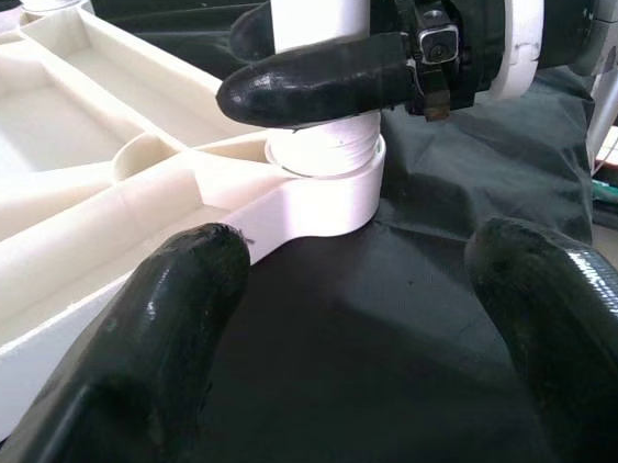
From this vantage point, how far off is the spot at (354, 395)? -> 0.158 m.
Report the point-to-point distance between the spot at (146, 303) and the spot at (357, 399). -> 0.111 m.
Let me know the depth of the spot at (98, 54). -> 0.335 m.
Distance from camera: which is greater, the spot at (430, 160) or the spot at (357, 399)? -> The spot at (430, 160).
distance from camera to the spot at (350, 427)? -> 0.151 m.
